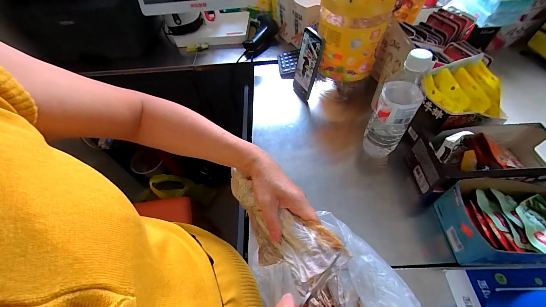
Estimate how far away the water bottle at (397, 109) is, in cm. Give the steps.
Edge pixels: (427, 49), (367, 154)
Physical size across the line of sight ~ 22.0 cm
Apparent size = sqrt((427 - 367)**2 + (154 - 49)**2) = 121 px
Focal length ~ 230 px
Depth = focal length * physical size / apparent size = 230 * 22.0 / 121 = 41.8 cm
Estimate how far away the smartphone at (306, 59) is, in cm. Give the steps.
Edge pixels: (315, 30), (300, 98)
Physical size across the line of sight ~ 16.9 cm
Apparent size = sqrt((315 - 300)**2 + (98 - 30)**2) = 70 px
Depth = focal length * physical size / apparent size = 230 * 16.9 / 70 = 55.5 cm
